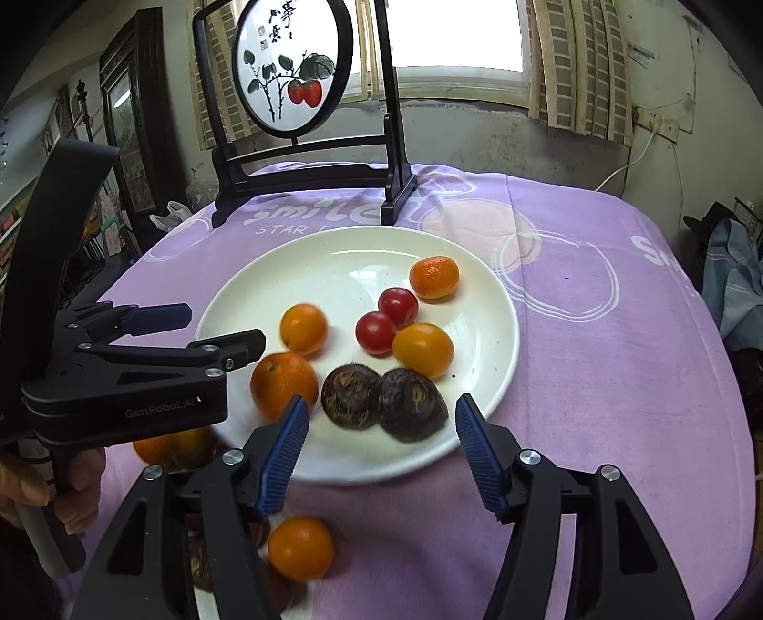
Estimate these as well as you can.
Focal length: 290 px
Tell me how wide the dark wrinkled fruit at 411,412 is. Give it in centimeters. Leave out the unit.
3.9
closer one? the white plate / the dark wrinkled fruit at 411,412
dark wrinkled fruit
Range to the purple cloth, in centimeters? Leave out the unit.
17.0
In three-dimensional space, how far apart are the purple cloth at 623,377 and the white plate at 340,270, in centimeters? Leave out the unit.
27.8
